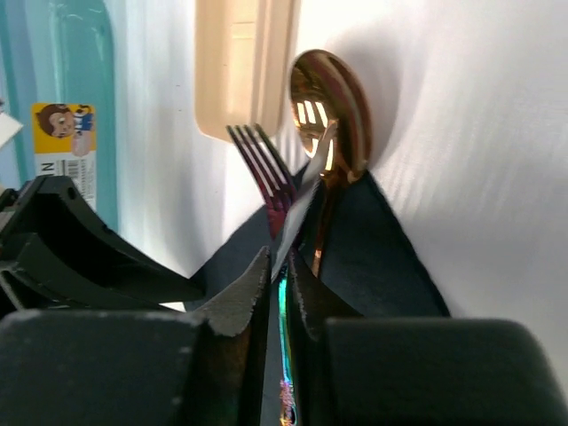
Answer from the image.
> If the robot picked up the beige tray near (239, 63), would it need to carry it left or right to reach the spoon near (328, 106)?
right
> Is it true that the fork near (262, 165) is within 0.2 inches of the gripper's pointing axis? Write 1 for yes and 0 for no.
0
